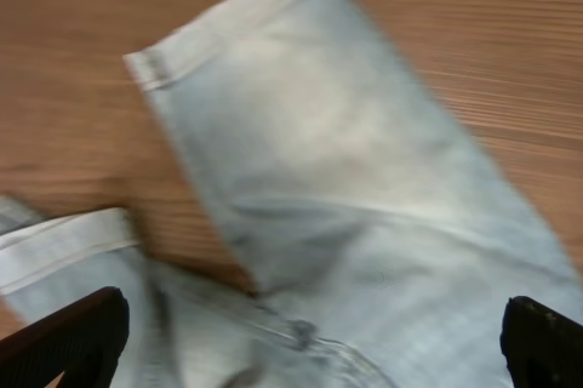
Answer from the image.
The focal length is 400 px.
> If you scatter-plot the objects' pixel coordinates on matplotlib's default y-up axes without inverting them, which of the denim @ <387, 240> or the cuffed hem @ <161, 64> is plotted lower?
the cuffed hem
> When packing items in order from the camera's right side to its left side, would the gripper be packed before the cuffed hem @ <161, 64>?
yes
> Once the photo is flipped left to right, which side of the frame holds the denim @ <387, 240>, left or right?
left
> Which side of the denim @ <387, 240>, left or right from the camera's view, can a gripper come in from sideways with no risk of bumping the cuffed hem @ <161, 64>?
right
